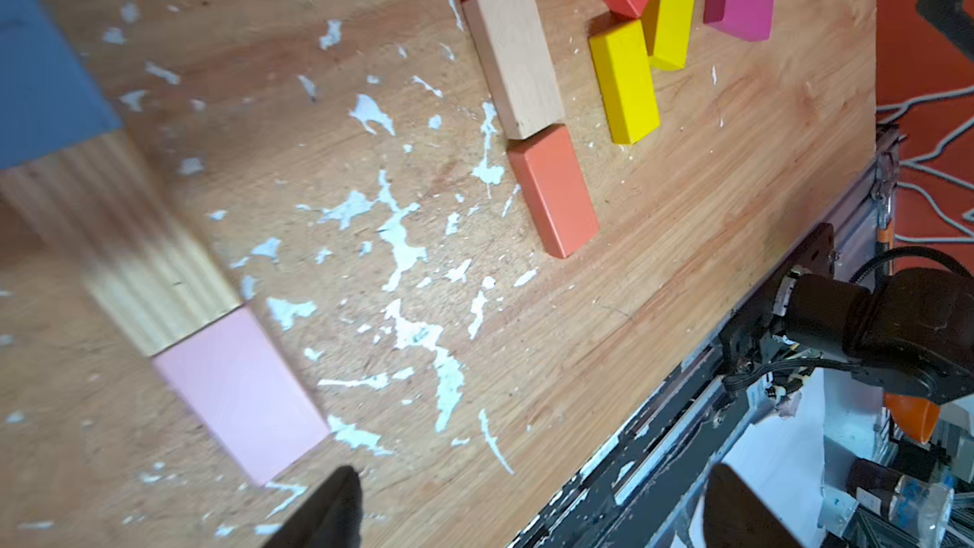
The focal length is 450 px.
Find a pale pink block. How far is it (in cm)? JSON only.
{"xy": [227, 371], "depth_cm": 15.1}
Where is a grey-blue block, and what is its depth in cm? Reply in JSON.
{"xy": [55, 112], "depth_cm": 11.7}
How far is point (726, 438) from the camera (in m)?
0.407
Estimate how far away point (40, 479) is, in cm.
13.7
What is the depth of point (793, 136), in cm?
39.5
